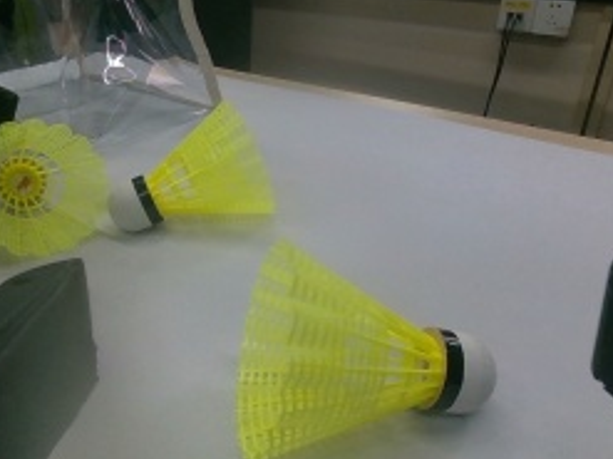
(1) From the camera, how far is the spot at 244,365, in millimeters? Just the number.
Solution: 187
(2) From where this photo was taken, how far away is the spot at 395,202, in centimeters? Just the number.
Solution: 31.9
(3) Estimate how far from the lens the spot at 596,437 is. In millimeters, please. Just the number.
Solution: 171
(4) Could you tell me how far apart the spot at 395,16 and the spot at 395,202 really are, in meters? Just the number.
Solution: 1.400
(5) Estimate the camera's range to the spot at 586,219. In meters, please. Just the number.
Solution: 0.304
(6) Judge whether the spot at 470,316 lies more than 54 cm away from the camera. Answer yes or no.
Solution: No.
